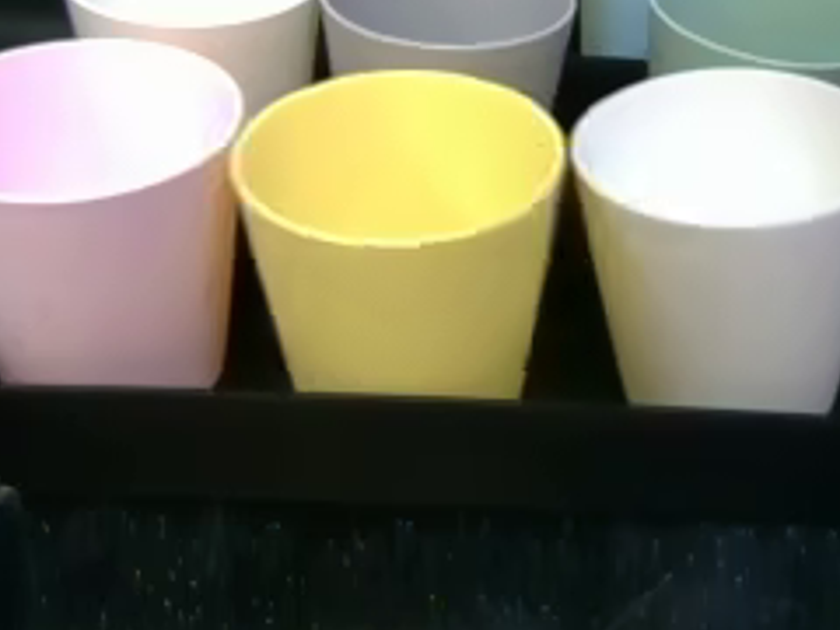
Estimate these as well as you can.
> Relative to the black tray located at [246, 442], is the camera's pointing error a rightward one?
yes
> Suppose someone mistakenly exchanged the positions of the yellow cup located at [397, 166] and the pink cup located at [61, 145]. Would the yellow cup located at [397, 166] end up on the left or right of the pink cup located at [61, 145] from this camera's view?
left
